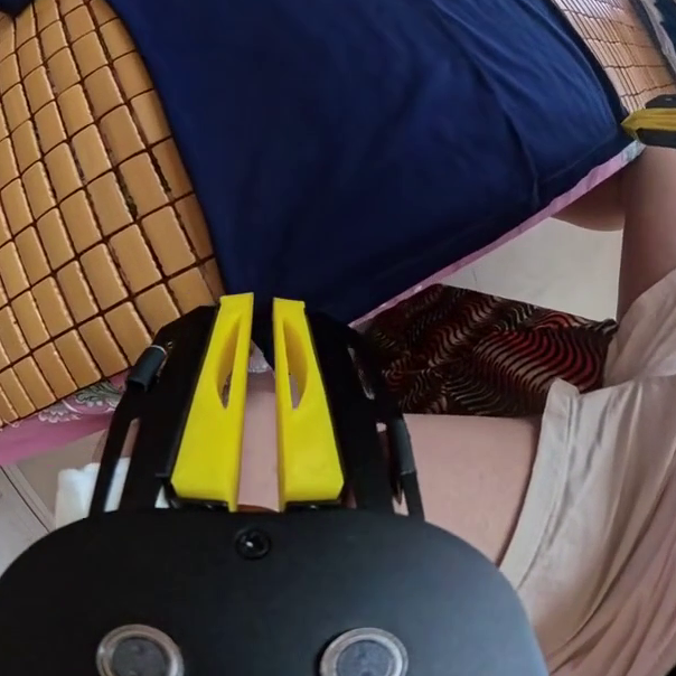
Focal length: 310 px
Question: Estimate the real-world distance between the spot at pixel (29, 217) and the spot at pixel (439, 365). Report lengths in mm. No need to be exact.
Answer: 634 mm

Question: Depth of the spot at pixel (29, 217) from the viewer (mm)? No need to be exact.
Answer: 160 mm

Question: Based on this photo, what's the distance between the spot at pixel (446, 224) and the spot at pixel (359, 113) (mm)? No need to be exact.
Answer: 113 mm

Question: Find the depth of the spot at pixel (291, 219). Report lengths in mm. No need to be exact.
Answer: 210 mm

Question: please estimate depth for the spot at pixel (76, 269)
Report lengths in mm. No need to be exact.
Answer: 180 mm

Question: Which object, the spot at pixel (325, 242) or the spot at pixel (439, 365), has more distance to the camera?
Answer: the spot at pixel (439, 365)

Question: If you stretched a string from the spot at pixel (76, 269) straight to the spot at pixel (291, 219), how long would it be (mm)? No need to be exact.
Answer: 172 mm

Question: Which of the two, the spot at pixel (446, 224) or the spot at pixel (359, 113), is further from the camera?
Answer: the spot at pixel (446, 224)

